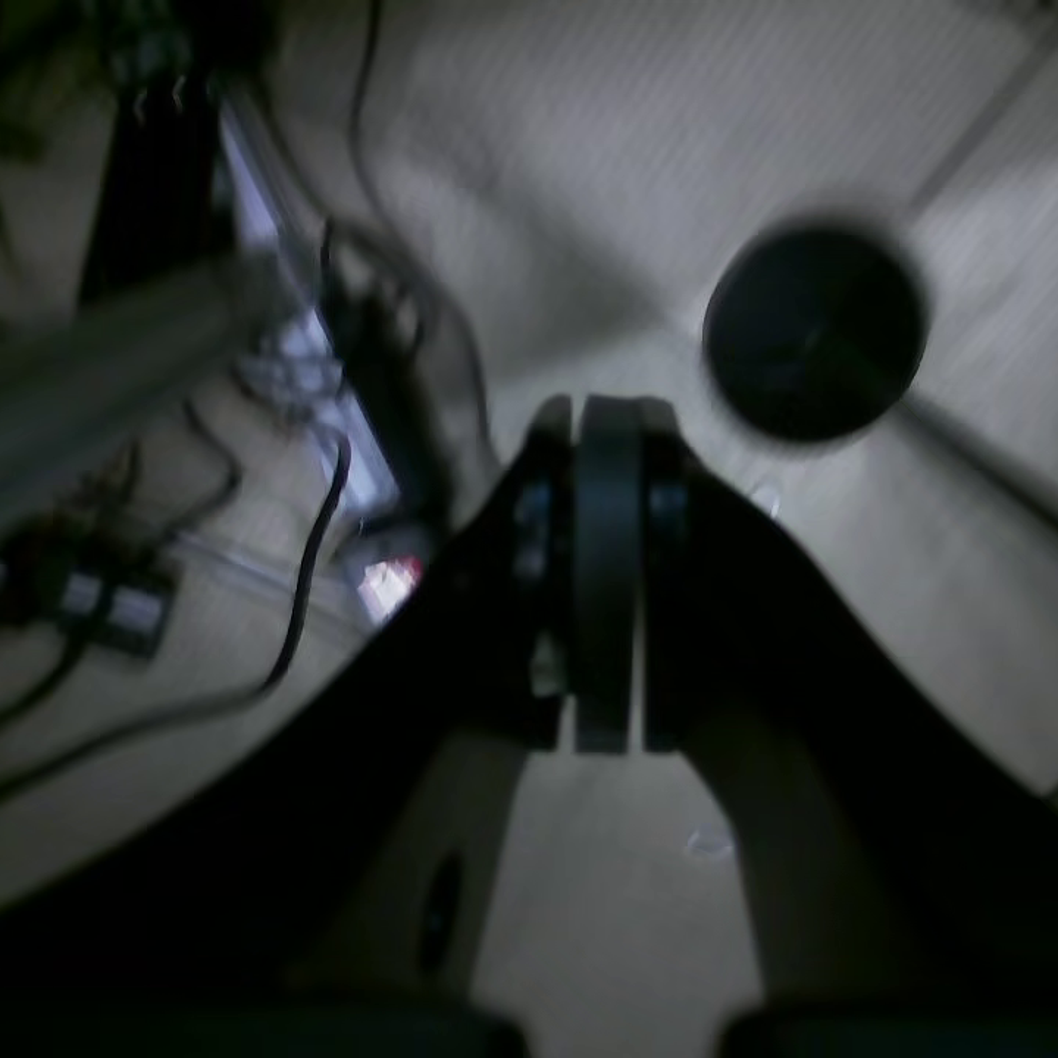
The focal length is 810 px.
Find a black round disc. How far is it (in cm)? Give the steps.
Location: (814, 331)
Edge pixels: (704, 332), (923, 332)
Apparent size = 923 - 704 = 219 px
Physical size ≈ 21.5 cm
Distance = focal length · physical size / apparent size = 810 · 21.5 / 219 = 79.5 cm
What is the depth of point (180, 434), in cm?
76.4
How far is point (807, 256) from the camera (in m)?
0.74
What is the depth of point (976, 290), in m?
0.79
